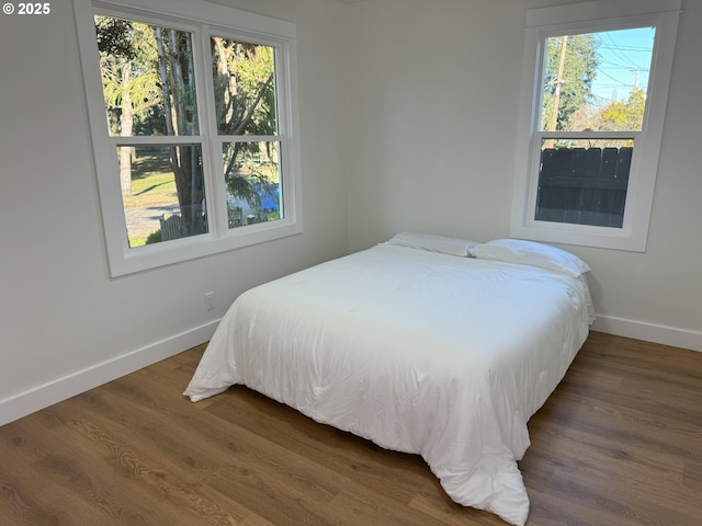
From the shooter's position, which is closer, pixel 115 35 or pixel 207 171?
pixel 115 35

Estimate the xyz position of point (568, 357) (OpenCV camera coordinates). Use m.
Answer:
(1.20, 0.52, 2.63)

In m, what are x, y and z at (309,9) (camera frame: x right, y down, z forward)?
(-0.33, -2.01, 3.77)

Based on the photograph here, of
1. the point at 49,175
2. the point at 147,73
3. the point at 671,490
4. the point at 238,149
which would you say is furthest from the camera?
the point at 238,149

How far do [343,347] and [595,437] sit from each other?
4.22ft

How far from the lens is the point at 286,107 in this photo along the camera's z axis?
3758mm

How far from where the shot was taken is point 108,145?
8.68 ft

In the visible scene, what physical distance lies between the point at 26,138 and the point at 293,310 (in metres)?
1.55

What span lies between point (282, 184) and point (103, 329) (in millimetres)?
1759

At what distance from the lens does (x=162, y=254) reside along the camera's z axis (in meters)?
3.01

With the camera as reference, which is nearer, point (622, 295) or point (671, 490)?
point (671, 490)

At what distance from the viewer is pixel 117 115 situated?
2758 mm

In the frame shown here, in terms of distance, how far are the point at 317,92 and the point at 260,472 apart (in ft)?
9.92

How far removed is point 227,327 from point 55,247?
0.98 metres

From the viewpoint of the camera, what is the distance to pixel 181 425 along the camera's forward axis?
2.40 metres

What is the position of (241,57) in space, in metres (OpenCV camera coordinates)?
(-0.78, -1.47, 3.42)

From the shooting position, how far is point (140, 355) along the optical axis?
298cm

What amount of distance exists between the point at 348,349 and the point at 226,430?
769 millimetres

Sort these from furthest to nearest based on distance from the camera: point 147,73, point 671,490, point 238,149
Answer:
point 238,149 → point 147,73 → point 671,490

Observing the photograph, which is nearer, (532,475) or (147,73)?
(532,475)

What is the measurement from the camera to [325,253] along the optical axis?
434 cm

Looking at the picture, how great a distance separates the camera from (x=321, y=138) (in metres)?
4.11

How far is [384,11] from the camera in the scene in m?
3.95
